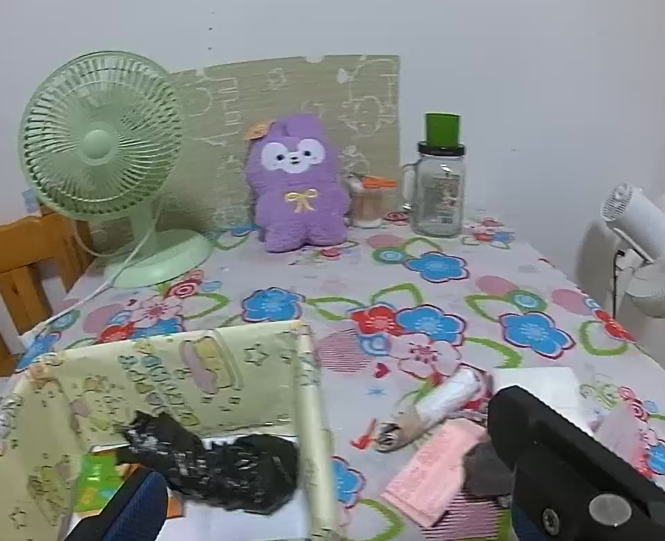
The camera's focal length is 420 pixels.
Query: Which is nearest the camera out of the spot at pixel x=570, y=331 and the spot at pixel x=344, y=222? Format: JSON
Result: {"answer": "spot at pixel x=570, y=331"}
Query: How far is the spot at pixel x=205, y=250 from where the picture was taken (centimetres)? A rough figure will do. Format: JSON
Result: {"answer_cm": 63}
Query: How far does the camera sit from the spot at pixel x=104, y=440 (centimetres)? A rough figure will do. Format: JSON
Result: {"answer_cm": 27}
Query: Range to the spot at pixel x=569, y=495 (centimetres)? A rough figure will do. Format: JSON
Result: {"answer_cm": 5}
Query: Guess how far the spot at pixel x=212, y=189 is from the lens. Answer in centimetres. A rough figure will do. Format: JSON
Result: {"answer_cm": 72}
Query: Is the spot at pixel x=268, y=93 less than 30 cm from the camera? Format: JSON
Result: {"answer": false}
